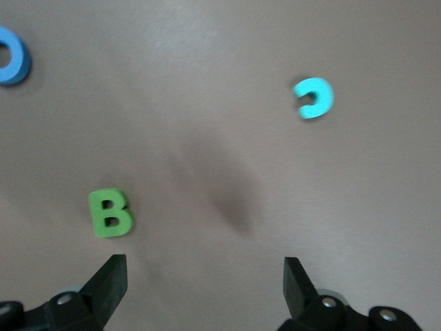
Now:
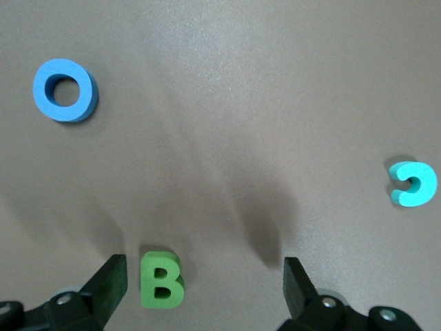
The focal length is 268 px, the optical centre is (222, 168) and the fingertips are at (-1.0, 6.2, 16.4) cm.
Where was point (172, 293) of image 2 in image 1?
[121, 221]
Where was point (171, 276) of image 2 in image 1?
[117, 206]
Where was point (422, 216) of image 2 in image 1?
[329, 124]
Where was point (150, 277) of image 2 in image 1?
[99, 209]
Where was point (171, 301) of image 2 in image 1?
[120, 228]
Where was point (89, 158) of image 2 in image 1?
[30, 114]
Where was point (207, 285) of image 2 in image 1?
[156, 218]
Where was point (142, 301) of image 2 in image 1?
[96, 232]
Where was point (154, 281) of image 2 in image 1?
[103, 212]
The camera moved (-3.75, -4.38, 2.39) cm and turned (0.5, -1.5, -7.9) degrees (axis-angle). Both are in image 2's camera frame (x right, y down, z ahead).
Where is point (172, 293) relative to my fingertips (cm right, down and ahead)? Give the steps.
In image 1: (121, 221)
Lens distortion: small
Corrected for the turn = (121, 221) rotated by (-0.5, 1.5, 7.9) degrees = (122, 209)
Shift in y = 209 - 293 = -84 px
Pixels from centre = 209 - 168 = 41 px
Depth = (focal length · move down - pixels from centre · move ahead) / shift = (268 · (-4.38) - 41 · 2.39) / (-84) = (-1173.84 - 97.99) / (-84) = -1271.83 / (-84) = 15.1 cm
Right of the camera = (x - centre x) · depth / focal length = (172 - 222) · 15.1 / 268 = -2.8 cm
Down from the camera = (y - centre y) · depth / focal length = (293 - 168) · 15.1 / 268 = 7.0 cm
From the fingertips = (right, down, depth) - fingertips = (-2.8, 7.0, 15.1) - (-1.0, 6.2, 16.4) = (-1.8, 0.8, -1.3) cm
Would closing now pinch that exact spot? yes
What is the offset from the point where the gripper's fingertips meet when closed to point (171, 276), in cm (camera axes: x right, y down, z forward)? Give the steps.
In image 1: (117, 206)
Lens distortion: small
Corrected for the turn = (117, 206) rotated by (-0.5, 1.5, 7.9) degrees = (121, 194)
Shift in y = 194 - 276 = -82 px
Pixels from centre = 194 - 168 = 26 px
Depth = (focal length · move down - pixels from centre · move ahead) / shift = (268 · (-4.38) - 26 · 2.39) / (-82) = (-1173.84 - 62.14) / (-82) = -1235.98 / (-82) = 15.1 cm
Right of the camera = (x - centre x) · depth / focal length = (171 - 222) · 15.1 / 268 = -2.9 cm
Down from the camera = (y - centre y) · depth / focal length = (276 - 168) · 15.1 / 268 = 6.1 cm
From the fingertips = (right, down, depth) - fingertips = (-2.9, 6.1, 15.1) - (-1.0, 6.2, 16.4) = (-1.9, -0.1, -1.3) cm
Would closing now pinch that exact spot? yes
